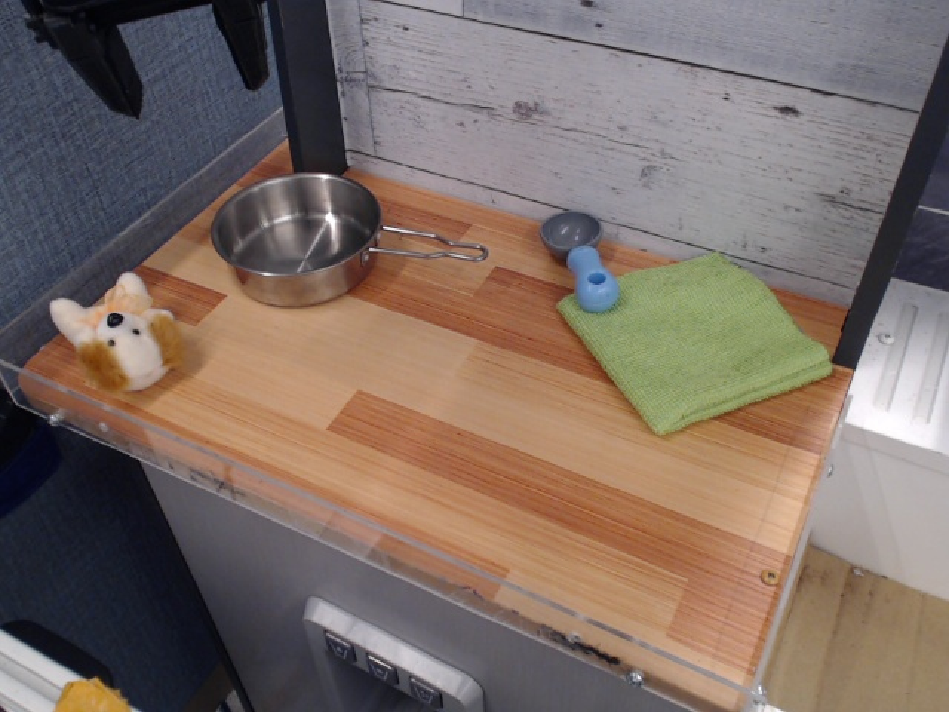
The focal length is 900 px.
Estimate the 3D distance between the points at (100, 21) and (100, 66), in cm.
1.7
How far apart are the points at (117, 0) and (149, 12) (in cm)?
1.2
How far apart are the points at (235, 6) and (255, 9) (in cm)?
1.0
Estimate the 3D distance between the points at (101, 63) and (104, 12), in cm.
1.9
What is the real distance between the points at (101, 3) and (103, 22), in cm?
0.8
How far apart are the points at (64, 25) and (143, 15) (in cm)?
3.0
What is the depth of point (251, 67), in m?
0.38
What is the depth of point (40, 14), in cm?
35.3
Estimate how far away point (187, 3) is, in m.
0.36
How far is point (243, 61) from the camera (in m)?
0.37
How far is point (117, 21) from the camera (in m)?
0.36
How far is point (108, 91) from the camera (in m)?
0.37
